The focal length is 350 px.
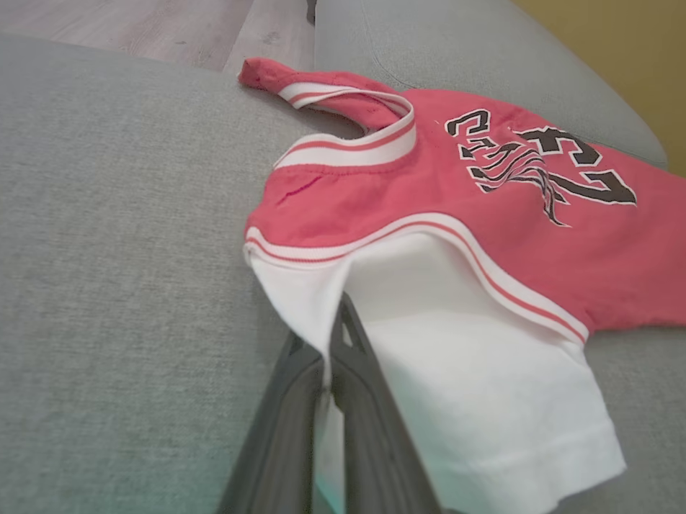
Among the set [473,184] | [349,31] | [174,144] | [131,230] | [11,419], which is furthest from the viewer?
[349,31]

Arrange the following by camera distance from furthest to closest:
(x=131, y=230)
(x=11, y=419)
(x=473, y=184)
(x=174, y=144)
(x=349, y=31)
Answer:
(x=349, y=31), (x=473, y=184), (x=174, y=144), (x=131, y=230), (x=11, y=419)

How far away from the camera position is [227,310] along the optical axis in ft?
0.426

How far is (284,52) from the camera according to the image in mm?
1224

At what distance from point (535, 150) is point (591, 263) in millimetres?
117

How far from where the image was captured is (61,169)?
15.4 cm

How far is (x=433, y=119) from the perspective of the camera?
281 millimetres

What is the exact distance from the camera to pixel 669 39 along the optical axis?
679 mm

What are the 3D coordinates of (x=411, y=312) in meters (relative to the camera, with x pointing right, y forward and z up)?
(0.026, 0.134, -0.021)

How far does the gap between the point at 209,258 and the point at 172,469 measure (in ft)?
0.253

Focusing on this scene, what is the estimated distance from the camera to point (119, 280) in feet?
0.412

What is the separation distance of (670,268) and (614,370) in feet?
0.337

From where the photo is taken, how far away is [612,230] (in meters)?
0.226

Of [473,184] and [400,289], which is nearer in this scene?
[400,289]

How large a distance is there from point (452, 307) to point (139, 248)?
127 millimetres

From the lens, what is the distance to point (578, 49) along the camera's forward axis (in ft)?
2.923

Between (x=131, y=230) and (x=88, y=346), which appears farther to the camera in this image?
(x=131, y=230)

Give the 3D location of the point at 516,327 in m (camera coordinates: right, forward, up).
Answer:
(0.069, 0.143, -0.029)

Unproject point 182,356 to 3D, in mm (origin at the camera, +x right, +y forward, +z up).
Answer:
(-54, 115, -34)

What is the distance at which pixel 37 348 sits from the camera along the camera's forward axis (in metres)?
0.103

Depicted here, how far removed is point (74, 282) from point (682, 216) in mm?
379

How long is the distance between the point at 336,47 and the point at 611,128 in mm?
468

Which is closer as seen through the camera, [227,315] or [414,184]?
[227,315]
